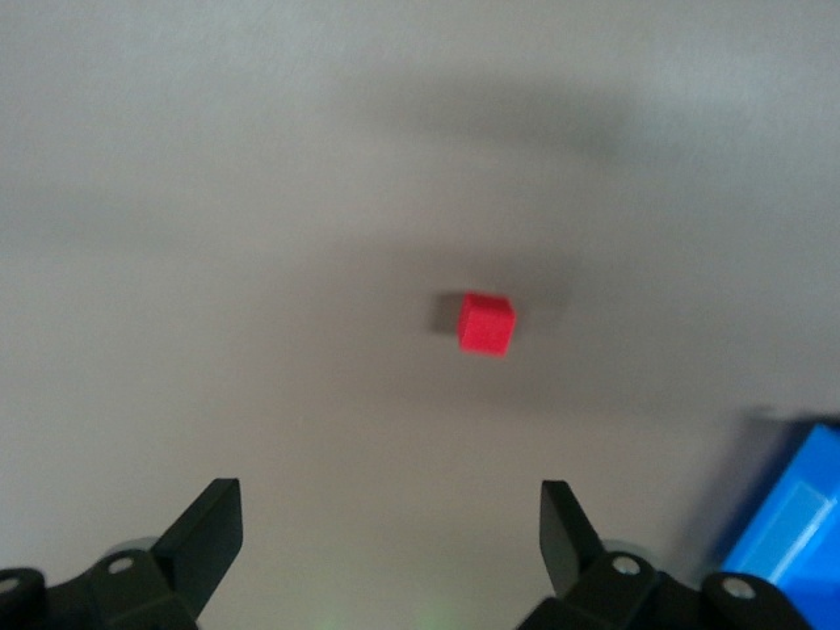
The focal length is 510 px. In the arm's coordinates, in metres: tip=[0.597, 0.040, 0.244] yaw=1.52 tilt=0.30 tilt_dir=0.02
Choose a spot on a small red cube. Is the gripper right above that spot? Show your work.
Small red cube: at (488, 318)
Spot straight below the gripper: (402, 282)
Gap right in the image ≈ 0.063 m
Gap up in the image ≈ -0.018 m
Image right, in the arm's axes = (cos(yaw), sin(yaw)) = (cos(1.52), sin(1.52)) = (0.051, 0.999)
Image up, in the arm's axes = (-sin(yaw), cos(yaw)) = (-0.999, 0.051)
Move = gap right × image right + gap up × image up = 0.063 × (0.051, 0.999) + (-0.018) × (-0.999, 0.051) = (0.021, 0.062) m
Goal = tip + move = (0.597, 0.040) + (0.021, 0.062) = (0.618, 0.102) m
Distance to move = √(0.021² + 0.062²) = 0.065 m
Lined up (within 0.02 m)? 0.065 ≥ 0.02, so no
